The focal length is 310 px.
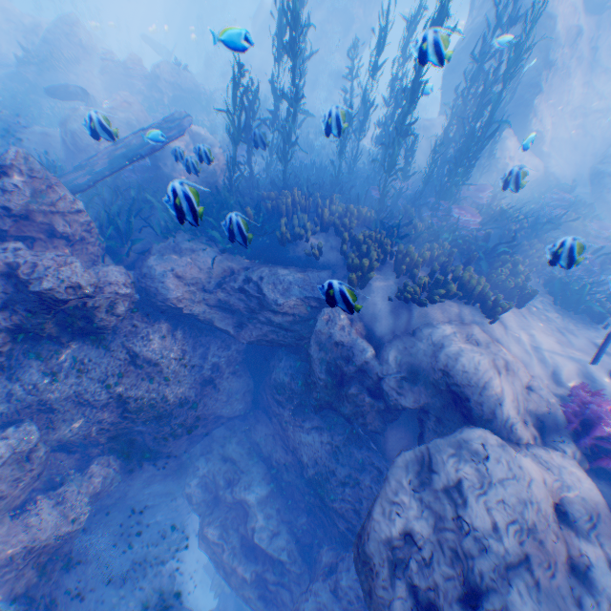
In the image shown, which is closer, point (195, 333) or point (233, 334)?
point (233, 334)

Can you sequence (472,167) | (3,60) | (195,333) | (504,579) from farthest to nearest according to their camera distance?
(3,60) → (472,167) → (195,333) → (504,579)

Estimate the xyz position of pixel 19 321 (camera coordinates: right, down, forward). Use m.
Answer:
(-5.05, 0.28, 5.40)

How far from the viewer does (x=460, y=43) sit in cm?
1619

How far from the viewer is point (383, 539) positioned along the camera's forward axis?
438 cm

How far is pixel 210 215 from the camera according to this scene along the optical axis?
351 inches

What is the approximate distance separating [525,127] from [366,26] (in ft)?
62.6

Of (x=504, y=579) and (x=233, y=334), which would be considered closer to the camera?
(x=504, y=579)

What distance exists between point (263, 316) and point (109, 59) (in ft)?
65.2

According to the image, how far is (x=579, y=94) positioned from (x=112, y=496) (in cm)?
2598

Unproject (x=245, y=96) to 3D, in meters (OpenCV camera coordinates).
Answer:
(-1.84, -6.42, 9.41)

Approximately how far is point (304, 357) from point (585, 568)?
5.91 meters

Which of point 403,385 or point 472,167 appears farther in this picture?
point 472,167

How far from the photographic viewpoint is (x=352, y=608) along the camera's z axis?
625cm

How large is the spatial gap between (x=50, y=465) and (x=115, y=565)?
5550mm

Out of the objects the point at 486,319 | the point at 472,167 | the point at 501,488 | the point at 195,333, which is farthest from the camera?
the point at 472,167

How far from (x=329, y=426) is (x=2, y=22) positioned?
33149mm

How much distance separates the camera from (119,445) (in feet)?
26.4

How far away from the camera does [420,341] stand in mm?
6500

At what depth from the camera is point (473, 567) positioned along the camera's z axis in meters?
3.95

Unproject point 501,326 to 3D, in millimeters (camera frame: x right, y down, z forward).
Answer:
(4475, 468, 6969)

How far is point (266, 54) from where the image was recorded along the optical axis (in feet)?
97.7

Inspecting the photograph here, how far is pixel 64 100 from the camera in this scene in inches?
535
